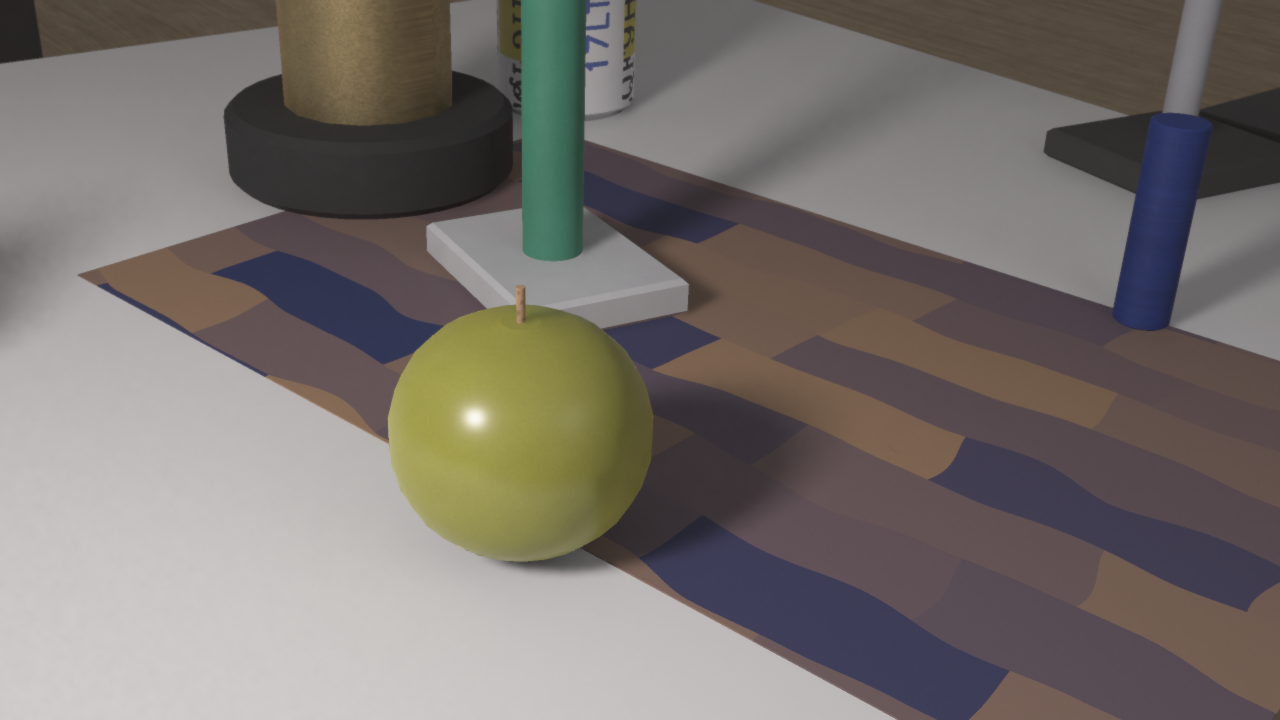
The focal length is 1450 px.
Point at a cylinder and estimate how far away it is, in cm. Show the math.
Pixel: (1161, 220)
Edges: (1140, 329), (1183, 114)
Apparent span = sqrt((1183 - 1140)^2 + (329 - 114)^2) = 219 px
Actual span ≈ 8.2 cm
Distance = focal length * actual span / apparent span = 1450 * 8.2 / 219 = 54.3 cm
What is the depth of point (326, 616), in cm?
38.1
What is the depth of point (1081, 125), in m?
0.735
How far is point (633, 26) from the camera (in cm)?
76.4
